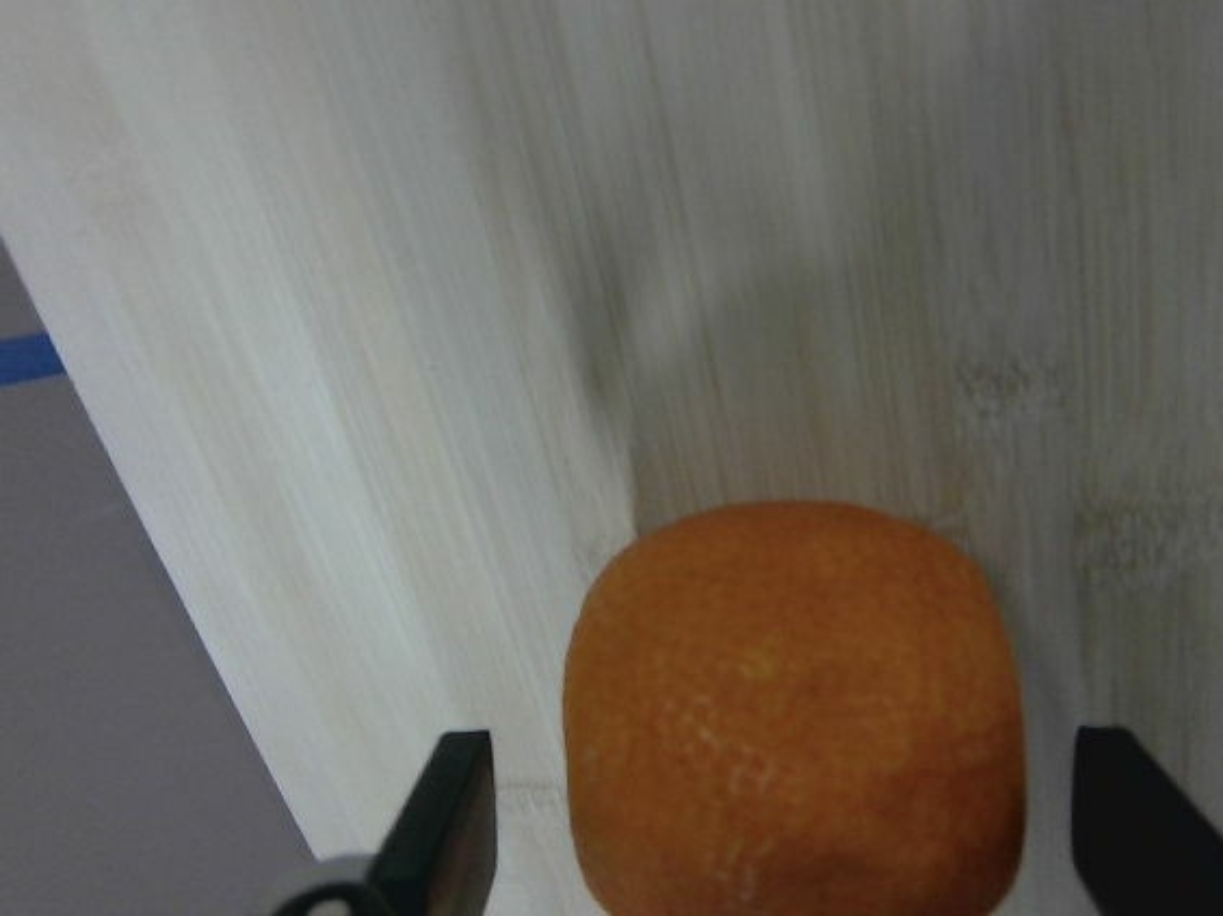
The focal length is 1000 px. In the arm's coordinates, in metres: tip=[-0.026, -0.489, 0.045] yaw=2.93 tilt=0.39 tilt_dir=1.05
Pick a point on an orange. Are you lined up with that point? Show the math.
Orange: at (791, 689)
Where the gripper would land: (784, 640)
Offset right in the picture: about 0.002 m
Offset up in the picture: about 0.028 m (measured parallel to the ground, though from here the point appears below the landing spot)
Picture right, in the arm's axes = (cos(yaw), sin(yaw)) = (cos(2.93), sin(2.93)) = (-0.978, 0.210)
Picture up, in the arm's axes = (-sin(yaw), cos(yaw)) = (-0.210, -0.978)
Move = offset right * picture right + offset up * picture up = 0.002 * (-0.978, 0.210) + 0.028 * (-0.210, -0.978) = (-0.008, -0.027) m
Target = tip + move = (-0.026, -0.489) + (-0.008, -0.027) = (-0.034, -0.516) m
Length of the move = sqrt((-0.008)^2 + (-0.027)^2) = 0.028 m
Lined up (within 0.02 m)? 0.028 >= 0.02, so no
